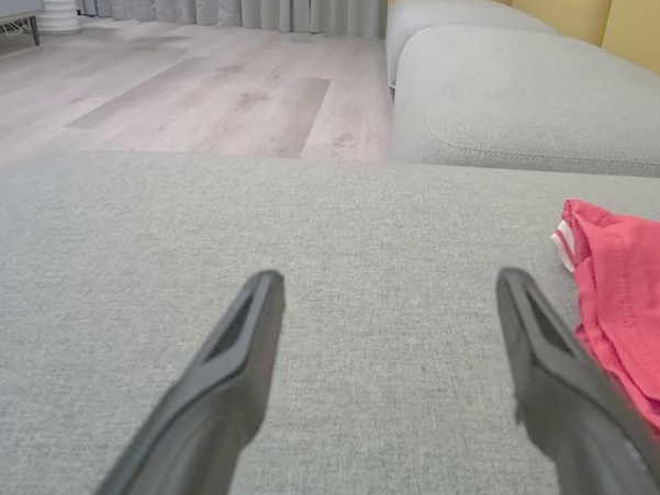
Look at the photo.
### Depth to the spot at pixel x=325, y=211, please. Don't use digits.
Thirty-six centimetres.

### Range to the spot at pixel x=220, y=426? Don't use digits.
Eight centimetres.

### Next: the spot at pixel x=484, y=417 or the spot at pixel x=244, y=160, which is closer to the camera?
The spot at pixel x=484, y=417.

